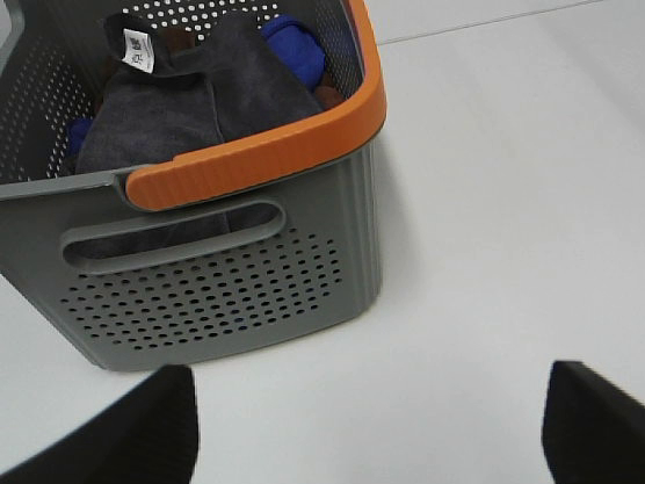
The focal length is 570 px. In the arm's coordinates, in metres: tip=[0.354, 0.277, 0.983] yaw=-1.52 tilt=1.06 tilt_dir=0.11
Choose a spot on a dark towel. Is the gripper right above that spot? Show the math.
Dark towel: pixel (186, 99)
Spot straight below the gripper: below the picture
Gap right in the picture ≈ -0.172 m
Gap up in the picture ≈ 0.365 m
Picture right, in the arm's axes = (cos(yaw), sin(yaw)) = (cos(-1.52), sin(-1.52)) = (0.051, -0.999)
Picture up, in the arm's axes = (-sin(yaw), cos(yaw)) = (0.999, 0.051)
Move = gap right · picture right + gap up · picture up = -0.172 · (0.051, -0.999) + 0.365 · (0.999, 0.051) = (0.356, 0.190) m
Target = tip + move = (0.354, 0.277) + (0.356, 0.190) = (0.710, 0.467) m
Distance to move = √(0.356² + 0.190²) = 0.404 m
Lined up (within 0.02 m)? 0.404 ≥ 0.02, so no
